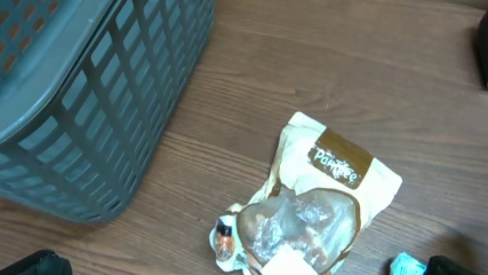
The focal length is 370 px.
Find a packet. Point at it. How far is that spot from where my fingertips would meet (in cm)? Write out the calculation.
Where the fingertips would meet: pixel (239, 272), depth ≈ 9.5 cm
Packet: pixel (282, 237), depth ≈ 38.7 cm
Forward = object depth − fingertip depth = 38.7 − 9.5 = 29.2 cm
Right of the fingertips ≈ 4.3 cm
Down from the fingertips ≈ 6.7 cm
Straight-line distance = √(forward² + right² + down²) = √(29.2² + 4.3² + 6.7²) = 30.3 cm
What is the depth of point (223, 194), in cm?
45.1
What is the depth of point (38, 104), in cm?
19.0
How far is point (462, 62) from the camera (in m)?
0.54
